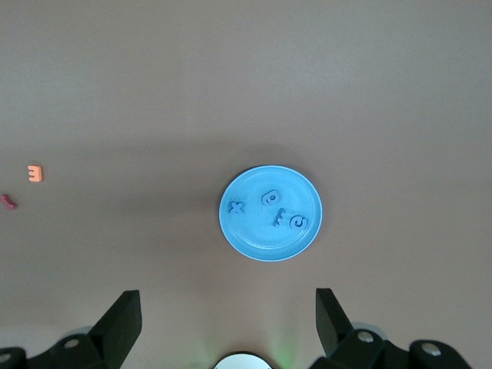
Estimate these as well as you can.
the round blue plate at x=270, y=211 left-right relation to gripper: right
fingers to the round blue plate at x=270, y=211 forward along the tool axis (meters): 0.43
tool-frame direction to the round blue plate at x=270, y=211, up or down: down
